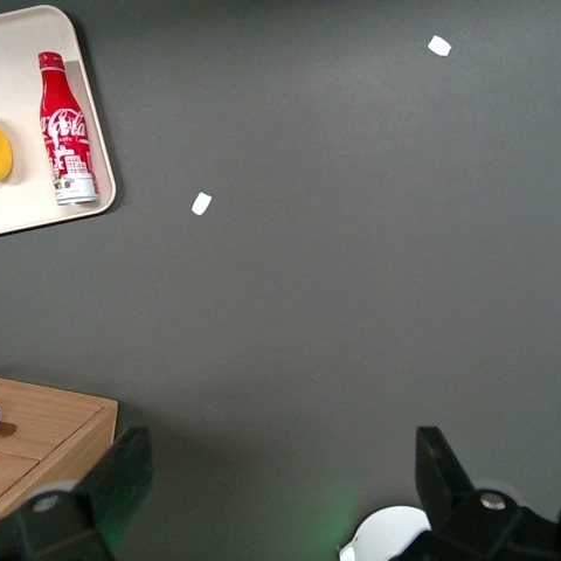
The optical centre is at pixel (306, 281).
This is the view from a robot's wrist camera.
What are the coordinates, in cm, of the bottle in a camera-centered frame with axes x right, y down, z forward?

(-30.8, -20.7, 56.0)

